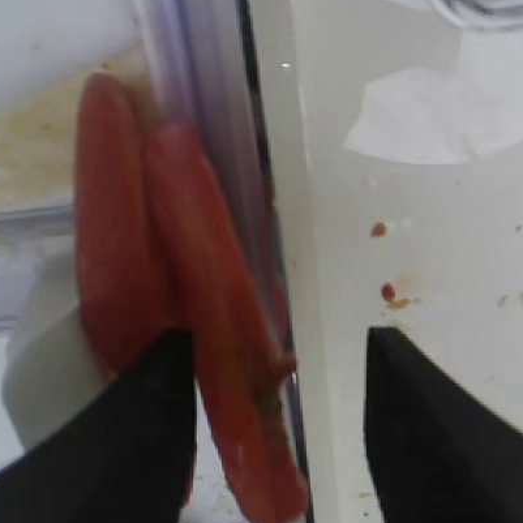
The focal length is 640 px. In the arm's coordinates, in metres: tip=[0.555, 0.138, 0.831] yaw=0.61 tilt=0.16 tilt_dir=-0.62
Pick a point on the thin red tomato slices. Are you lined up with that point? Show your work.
Thin red tomato slices: at (226, 324)
Spot straight below the gripper: (282, 375)
Gap right in the image ≈ -0.010 m
Gap up in the image ≈ 0.015 m
Image right, in the arm's axes = (cos(yaw), sin(yaw)) = (cos(0.61), sin(0.61)) = (0.820, 0.573)
Image up, in the arm's axes = (-sin(yaw), cos(yaw)) = (-0.573, 0.820)
Move = gap right · image right + gap up · image up = -0.010 · (0.820, 0.573) + 0.015 · (-0.573, 0.820) = (-0.017, 0.007) m
Goal = tip + move = (0.555, 0.138) + (-0.017, 0.007) = (0.538, 0.145) m
Distance to move = √((-0.017)² + 0.007²) = 0.018 m
Lined up (within 0.02 m)? 0.018 < 0.02, so yes
